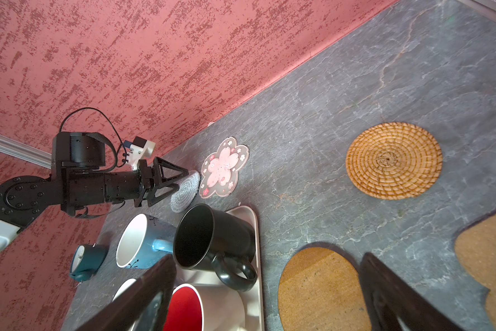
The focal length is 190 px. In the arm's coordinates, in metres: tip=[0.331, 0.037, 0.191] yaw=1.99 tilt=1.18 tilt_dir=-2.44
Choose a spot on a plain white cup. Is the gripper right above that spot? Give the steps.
Plain white cup: at (222, 305)
Spot straight below the gripper: (352, 289)
Error right in the image: about -0.154 m
Error up in the image: about -0.014 m
Image right, in the arm's axes = (cos(yaw), sin(yaw)) = (cos(1.99), sin(1.99)) = (-0.407, 0.913)
Image up, in the arm's axes = (-sin(yaw), cos(yaw)) = (-0.913, -0.407)
Move = error right * image right + error up * image up = -0.154 * (-0.407, 0.913) + (-0.014) * (-0.913, -0.407) = (0.075, -0.135) m
New position = tip + move = (0.331, 0.037) + (0.075, -0.135) = (0.406, -0.098) m
Length of the move = sqrt(0.075^2 + (-0.135)^2) = 0.154 m
Lined up (within 0.02 m)? 0.154 >= 0.02, so no
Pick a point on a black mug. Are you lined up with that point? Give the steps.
Black mug: at (215, 238)
Spot straight below the gripper: (352, 289)
Error right in the image: about -0.134 m
Error up in the image: about 0.050 m
Image right, in the arm's axes = (cos(yaw), sin(yaw)) = (cos(1.99), sin(1.99)) = (-0.407, 0.913)
Image up, in the arm's axes = (-sin(yaw), cos(yaw)) = (-0.913, -0.407)
Move = error right * image right + error up * image up = -0.134 * (-0.407, 0.913) + 0.050 * (-0.913, -0.407) = (0.009, -0.143) m
New position = tip + move = (0.331, 0.037) + (0.009, -0.143) = (0.340, -0.106) m
Length of the move = sqrt(0.009^2 + (-0.143)^2) = 0.143 m
Lined up (within 0.02 m)? 0.143 >= 0.02, so no
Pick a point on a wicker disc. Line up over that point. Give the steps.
Wicker disc: at (393, 155)
Spot straight below the gripper: (352, 289)
Error right in the image: about 0.087 m
Error up in the image: about 0.137 m
Image right, in the arm's axes = (cos(yaw), sin(yaw)) = (cos(1.99), sin(1.99)) = (-0.407, 0.913)
Image up, in the arm's axes = (-sin(yaw), cos(yaw)) = (-0.913, -0.407)
Move = error right * image right + error up * image up = 0.087 * (-0.407, 0.913) + 0.137 * (-0.913, -0.407) = (-0.160, 0.024) m
New position = tip + move = (0.331, 0.037) + (-0.160, 0.024) = (0.171, 0.061) m
Length of the move = sqrt((-0.160)^2 + 0.024^2) = 0.162 m
Lined up to begin with (within 0.02 m)? 0.162 >= 0.02, so no
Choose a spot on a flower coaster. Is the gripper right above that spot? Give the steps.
Flower coaster: at (224, 162)
Spot straight below the gripper: (352, 289)
Error right in the image: about -0.230 m
Error up in the image: about 0.245 m
Image right, in the arm's axes = (cos(yaw), sin(yaw)) = (cos(1.99), sin(1.99)) = (-0.407, 0.913)
Image up, in the arm's axes = (-sin(yaw), cos(yaw)) = (-0.913, -0.407)
Move = error right * image right + error up * image up = -0.230 * (-0.407, 0.913) + 0.245 * (-0.913, -0.407) = (-0.130, -0.310) m
New position = tip + move = (0.331, 0.037) + (-0.130, -0.310) = (0.201, -0.273) m
Length of the move = sqrt((-0.130)^2 + (-0.310)^2) = 0.336 m
Lined up (within 0.02 m)? 0.336 >= 0.02, so no
